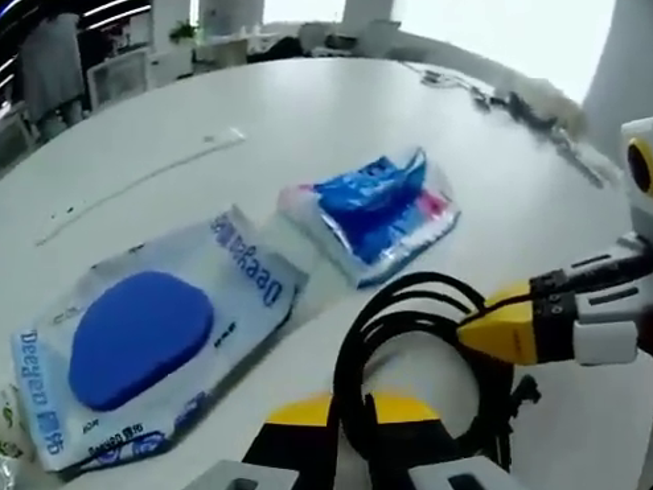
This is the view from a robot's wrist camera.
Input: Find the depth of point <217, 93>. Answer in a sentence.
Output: The distance between the lens and point <217, 93> is 49.7cm.
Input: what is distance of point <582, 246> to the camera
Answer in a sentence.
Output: The distance between the lens and point <582, 246> is 24.8cm.
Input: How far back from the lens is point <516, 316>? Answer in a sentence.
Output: The camera is separated from point <516, 316> by 10.4cm.
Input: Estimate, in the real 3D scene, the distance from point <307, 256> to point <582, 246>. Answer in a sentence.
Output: The actual distance between point <307, 256> and point <582, 246> is close to 34.3cm.
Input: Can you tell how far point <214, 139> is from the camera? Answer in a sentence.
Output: The camera sees point <214, 139> at a depth of 32.6cm.
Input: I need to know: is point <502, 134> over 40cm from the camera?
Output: Yes
